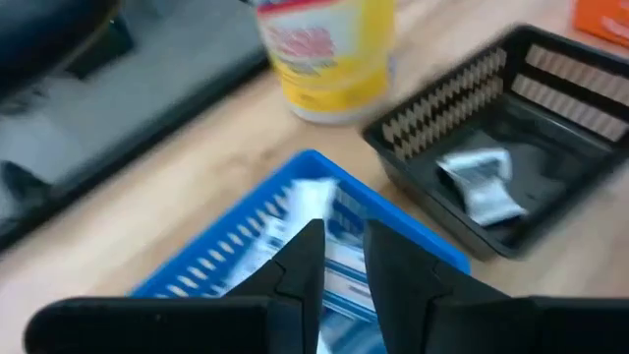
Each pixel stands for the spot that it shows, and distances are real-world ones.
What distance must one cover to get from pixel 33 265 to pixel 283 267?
1.009ft

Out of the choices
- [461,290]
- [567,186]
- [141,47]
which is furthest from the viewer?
[141,47]

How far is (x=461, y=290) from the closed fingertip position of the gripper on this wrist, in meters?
0.052

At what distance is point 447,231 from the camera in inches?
8.15

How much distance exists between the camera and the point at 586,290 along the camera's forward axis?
0.176 meters

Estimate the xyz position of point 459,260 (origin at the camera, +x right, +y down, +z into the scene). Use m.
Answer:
(0.064, 0.036, 0.142)

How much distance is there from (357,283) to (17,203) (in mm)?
318

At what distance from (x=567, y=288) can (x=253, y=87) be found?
319mm

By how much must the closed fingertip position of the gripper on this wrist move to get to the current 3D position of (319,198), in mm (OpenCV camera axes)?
(-8, -8, 78)

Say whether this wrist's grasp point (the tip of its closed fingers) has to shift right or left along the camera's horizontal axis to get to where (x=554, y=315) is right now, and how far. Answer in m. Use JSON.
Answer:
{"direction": "right", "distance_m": 0.016}

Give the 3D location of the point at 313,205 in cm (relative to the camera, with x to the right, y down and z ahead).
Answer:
(-0.2, 1.5, 18.8)

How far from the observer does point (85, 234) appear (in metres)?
0.274

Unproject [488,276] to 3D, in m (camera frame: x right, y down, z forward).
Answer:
(0.103, 0.058, 0.190)

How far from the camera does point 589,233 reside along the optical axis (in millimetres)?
193

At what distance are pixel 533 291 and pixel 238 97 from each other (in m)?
0.306

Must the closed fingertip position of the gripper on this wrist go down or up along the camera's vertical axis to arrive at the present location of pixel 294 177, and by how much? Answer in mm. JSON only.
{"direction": "up", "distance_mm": 21}

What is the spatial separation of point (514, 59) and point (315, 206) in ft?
0.643

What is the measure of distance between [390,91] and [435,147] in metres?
0.069

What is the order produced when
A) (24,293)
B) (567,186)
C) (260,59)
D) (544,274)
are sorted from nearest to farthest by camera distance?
(544,274) < (567,186) < (24,293) < (260,59)

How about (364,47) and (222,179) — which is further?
(222,179)

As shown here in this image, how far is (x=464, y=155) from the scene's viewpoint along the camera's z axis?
0.789ft

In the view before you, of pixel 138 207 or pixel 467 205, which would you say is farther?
pixel 138 207

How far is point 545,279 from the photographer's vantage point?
0.182 meters

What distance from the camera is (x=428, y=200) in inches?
7.25

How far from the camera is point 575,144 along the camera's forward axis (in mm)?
228

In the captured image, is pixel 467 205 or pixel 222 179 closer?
pixel 467 205

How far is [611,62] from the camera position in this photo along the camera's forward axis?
0.656 feet
